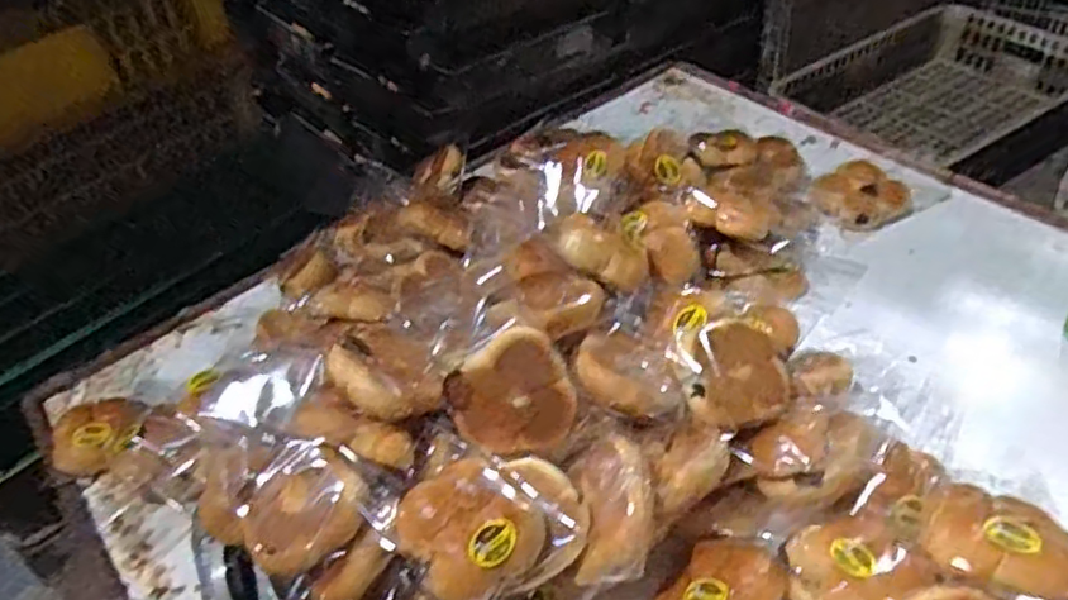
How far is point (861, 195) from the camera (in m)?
1.11
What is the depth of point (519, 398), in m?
0.71
